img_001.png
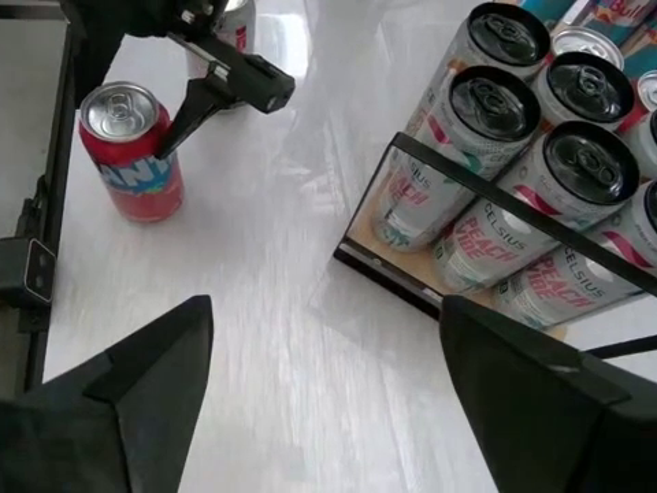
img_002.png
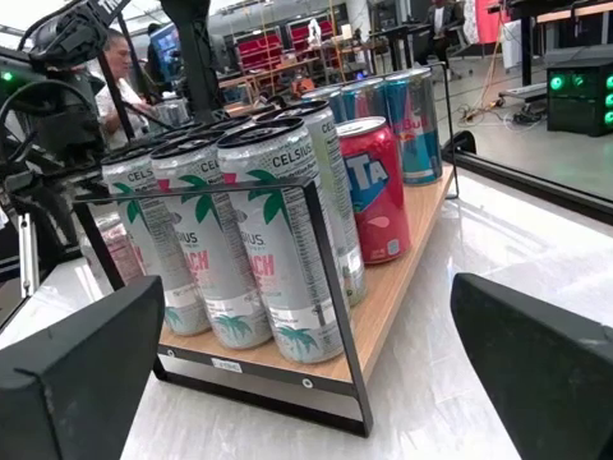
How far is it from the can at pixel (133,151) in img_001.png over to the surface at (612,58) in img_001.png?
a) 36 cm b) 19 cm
a) 36 cm
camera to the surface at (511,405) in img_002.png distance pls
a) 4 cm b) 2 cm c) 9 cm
c) 9 cm
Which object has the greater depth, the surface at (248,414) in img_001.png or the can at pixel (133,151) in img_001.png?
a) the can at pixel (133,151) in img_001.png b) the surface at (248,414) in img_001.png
b) the surface at (248,414) in img_001.png
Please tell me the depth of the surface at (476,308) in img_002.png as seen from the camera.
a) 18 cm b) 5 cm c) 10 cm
c) 10 cm
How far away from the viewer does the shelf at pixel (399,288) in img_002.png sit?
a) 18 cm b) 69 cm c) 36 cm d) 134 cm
c) 36 cm
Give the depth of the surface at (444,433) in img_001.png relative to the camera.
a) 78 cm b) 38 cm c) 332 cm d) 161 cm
b) 38 cm
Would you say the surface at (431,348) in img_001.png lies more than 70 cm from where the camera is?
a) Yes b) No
b) No
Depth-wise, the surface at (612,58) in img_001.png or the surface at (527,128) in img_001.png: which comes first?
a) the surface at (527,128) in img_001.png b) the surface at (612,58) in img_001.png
a) the surface at (527,128) in img_001.png
